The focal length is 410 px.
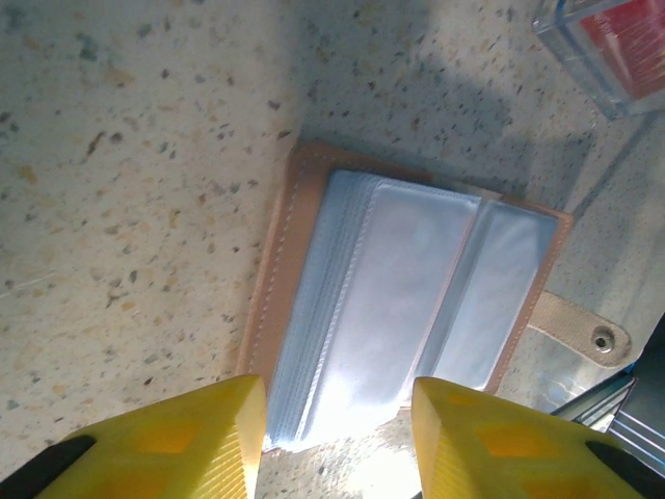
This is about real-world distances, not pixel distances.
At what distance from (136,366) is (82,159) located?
0.176ft

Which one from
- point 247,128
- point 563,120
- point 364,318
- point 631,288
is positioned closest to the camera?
point 247,128

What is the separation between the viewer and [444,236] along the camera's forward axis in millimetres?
136

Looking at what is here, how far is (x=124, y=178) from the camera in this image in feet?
0.278

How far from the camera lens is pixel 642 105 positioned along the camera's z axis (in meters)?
0.205

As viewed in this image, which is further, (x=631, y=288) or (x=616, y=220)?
(x=631, y=288)

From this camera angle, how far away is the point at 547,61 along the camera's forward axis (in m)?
0.159

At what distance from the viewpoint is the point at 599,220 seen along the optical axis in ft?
0.866

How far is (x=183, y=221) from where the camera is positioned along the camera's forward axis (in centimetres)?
9.6

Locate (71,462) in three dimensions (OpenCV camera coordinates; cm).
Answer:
(-3.7, 3.0, 5.7)

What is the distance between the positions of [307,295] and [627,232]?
0.307m

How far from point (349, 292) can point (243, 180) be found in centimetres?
4.5

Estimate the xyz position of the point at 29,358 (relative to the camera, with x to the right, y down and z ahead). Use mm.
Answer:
(-66, 24, 87)

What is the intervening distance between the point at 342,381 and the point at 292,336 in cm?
2.7

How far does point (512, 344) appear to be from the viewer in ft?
0.695

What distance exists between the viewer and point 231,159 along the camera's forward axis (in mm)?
97

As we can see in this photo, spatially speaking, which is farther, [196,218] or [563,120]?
[563,120]

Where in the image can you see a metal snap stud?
(602, 343)
